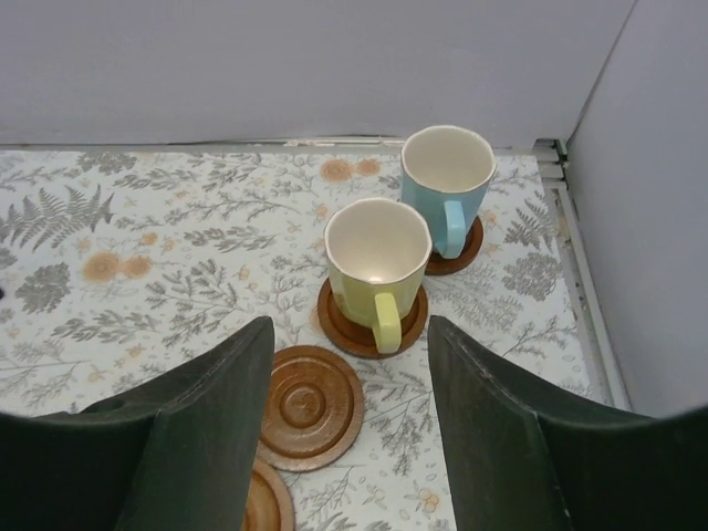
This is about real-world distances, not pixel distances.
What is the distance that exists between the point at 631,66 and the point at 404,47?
23.1 cm

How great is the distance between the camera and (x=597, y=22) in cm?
44.5

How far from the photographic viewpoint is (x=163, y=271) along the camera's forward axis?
47.1 cm

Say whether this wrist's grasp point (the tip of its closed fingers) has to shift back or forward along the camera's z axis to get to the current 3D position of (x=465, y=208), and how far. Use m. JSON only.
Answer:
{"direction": "forward", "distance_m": 0.230}

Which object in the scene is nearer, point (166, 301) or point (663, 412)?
point (663, 412)

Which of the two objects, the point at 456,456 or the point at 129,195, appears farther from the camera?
the point at 129,195

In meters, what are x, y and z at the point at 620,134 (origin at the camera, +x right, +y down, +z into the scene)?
(0.277, -0.142, 0.448)

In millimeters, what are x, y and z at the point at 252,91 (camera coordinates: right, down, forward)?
(-125, -220, 533)

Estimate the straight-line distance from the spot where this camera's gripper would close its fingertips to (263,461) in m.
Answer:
0.26

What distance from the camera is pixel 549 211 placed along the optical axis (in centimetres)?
51.4

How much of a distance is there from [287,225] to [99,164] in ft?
0.91

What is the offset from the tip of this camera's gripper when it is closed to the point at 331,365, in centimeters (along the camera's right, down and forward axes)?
(-2.0, 6.8, 24.8)

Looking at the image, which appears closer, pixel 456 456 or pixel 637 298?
pixel 456 456

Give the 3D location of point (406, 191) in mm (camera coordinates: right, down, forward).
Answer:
(47, -70, 391)

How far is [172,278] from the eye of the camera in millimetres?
466

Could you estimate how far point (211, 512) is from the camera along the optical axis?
0.281 feet

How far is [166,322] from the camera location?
17.26 inches

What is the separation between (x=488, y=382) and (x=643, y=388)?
398mm

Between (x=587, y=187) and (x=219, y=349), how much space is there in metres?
0.52

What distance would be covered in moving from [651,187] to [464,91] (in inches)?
9.30

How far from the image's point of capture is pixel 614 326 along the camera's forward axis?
0.44 meters

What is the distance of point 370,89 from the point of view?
52.6 cm

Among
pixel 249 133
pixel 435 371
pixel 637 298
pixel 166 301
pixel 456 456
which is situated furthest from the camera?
pixel 249 133

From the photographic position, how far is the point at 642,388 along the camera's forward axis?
396 millimetres

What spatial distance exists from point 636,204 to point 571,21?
0.20 metres

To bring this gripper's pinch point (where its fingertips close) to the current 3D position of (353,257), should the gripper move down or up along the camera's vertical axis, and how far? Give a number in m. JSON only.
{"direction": "up", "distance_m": 0.030}

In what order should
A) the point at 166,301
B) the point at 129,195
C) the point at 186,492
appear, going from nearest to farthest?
the point at 186,492, the point at 166,301, the point at 129,195
